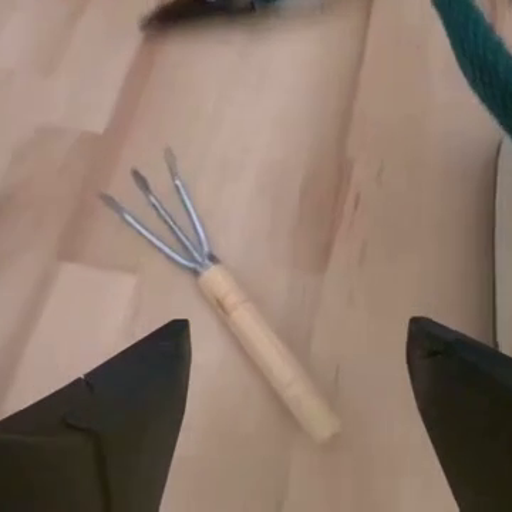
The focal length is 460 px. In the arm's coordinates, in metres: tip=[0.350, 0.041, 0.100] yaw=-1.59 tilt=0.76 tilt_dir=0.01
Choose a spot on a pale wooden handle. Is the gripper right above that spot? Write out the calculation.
Pale wooden handle: pixel (269, 353)
Spot straight below the gripper: (287, 389)
Gap right in the image ~ -0.007 m
Gap up in the image ~ 0.016 m
Image right, in the arm's axes = (cos(yaw), sin(yaw)) = (cos(-1.59), sin(-1.59)) = (-0.019, -1.000)
Image up, in the arm's axes = (-sin(yaw), cos(yaw)) = (1.000, -0.019)
Move = gap right * image right + gap up * image up = -0.007 * (-0.019, -1.000) + 0.016 * (1.000, -0.019) = (0.016, 0.007) m
New position = tip + move = (0.350, 0.041) + (0.016, 0.007) = (0.366, 0.048) m
Length of the move = sqrt(0.016**2 + 0.007**2) = 0.017 m
Lined up (within 0.02 m)? 0.017 < 0.02, so yes
